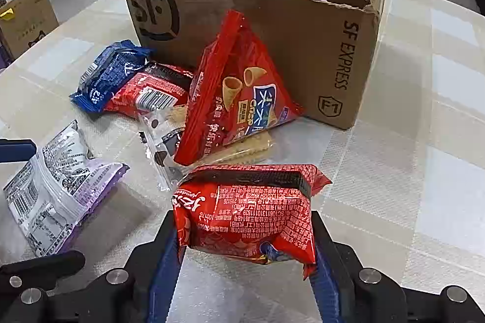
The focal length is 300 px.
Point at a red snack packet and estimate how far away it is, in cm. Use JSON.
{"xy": [240, 211], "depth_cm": 10.3}
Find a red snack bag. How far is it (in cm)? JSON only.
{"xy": [155, 87], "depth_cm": 22.6}
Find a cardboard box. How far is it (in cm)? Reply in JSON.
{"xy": [322, 45], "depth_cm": 17.1}
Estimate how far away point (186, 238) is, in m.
0.104
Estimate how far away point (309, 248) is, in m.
0.094
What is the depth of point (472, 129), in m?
0.214
